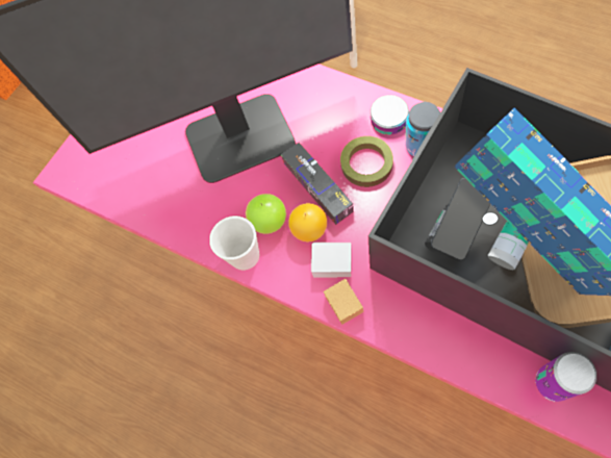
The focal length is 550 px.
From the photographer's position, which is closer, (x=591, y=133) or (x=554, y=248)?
(x=554, y=248)

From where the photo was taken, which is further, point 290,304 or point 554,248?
point 290,304

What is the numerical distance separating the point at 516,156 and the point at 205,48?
1.869 feet

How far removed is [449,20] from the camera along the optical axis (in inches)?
87.57

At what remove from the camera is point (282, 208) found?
3.614 ft

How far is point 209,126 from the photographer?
1256 millimetres

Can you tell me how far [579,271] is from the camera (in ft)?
2.702

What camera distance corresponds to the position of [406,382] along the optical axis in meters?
1.683

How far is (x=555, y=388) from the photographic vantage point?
0.871 meters

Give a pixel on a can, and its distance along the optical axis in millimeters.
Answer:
(566, 377), 843 millimeters

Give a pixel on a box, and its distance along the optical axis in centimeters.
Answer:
(344, 301), 103.0 centimeters

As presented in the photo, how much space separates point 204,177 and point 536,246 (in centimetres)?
69.4

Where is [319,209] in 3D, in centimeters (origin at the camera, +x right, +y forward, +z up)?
(2.7, 108.5, 3.8)

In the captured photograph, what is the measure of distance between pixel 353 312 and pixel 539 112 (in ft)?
1.714

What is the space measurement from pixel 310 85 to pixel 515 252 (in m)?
0.627

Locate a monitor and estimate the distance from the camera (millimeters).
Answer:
(170, 59), 973 millimeters

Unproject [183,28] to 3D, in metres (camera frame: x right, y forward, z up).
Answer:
(-0.201, 0.926, 0.332)

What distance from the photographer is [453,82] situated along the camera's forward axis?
2.101 m

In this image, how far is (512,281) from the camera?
1.034m
